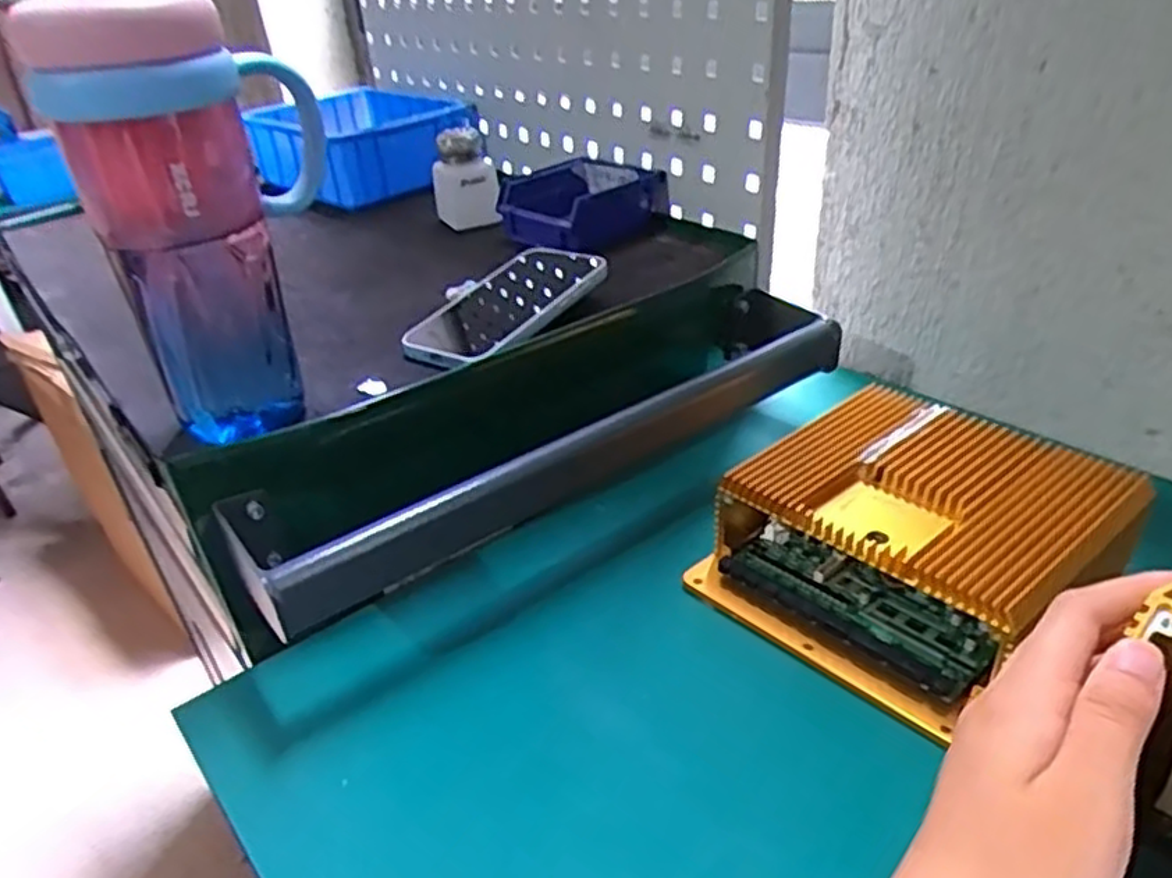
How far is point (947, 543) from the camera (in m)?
0.45
